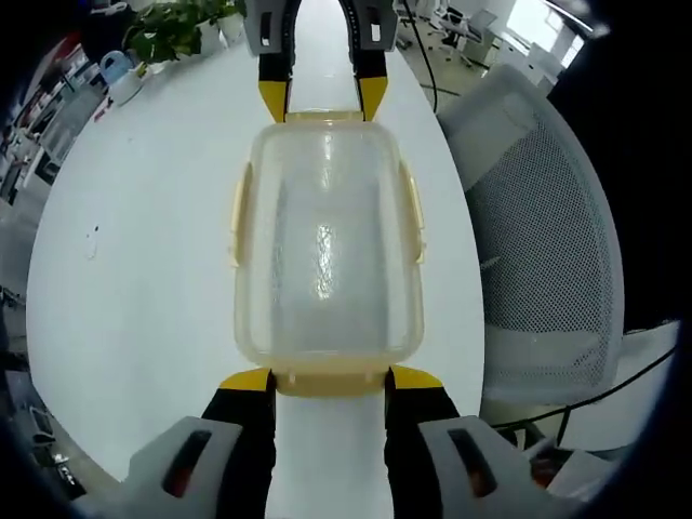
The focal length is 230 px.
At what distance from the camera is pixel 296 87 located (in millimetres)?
308

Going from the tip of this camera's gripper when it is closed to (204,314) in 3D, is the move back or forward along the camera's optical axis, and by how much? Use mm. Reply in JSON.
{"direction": "forward", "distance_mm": 83}

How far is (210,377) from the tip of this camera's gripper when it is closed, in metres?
0.165

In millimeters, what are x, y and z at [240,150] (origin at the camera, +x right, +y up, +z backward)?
(-134, 150, -263)

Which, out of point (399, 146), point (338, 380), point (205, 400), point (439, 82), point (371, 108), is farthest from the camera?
point (439, 82)

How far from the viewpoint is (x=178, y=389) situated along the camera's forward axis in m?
0.181

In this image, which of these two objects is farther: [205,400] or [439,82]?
[439,82]

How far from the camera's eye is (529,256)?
0.200 metres

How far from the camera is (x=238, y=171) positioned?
10.00 inches

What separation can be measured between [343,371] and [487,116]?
1.217 feet

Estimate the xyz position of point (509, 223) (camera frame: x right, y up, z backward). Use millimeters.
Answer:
(216, 49, -229)

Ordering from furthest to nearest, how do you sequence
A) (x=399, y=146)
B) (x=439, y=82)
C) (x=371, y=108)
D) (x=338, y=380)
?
1. (x=439, y=82)
2. (x=399, y=146)
3. (x=371, y=108)
4. (x=338, y=380)

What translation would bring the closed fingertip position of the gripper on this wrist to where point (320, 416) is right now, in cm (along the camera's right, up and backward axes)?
(-1.6, -10.2, -6.3)

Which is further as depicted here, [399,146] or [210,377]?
[399,146]

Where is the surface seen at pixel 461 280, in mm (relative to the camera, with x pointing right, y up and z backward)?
(136, -21, -231)

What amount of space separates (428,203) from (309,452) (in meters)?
0.310

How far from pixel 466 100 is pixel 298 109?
0.265m

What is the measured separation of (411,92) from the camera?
32.2cm

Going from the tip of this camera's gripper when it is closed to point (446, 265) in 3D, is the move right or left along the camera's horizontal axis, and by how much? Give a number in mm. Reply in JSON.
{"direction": "right", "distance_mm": 120}

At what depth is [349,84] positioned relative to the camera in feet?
1.032

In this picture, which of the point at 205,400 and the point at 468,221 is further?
the point at 468,221

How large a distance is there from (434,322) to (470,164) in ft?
0.787

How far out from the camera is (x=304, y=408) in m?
0.189

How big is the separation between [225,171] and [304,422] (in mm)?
306

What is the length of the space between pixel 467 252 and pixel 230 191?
29.1cm

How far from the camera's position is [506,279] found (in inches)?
8.88

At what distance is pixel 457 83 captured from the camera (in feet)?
5.020
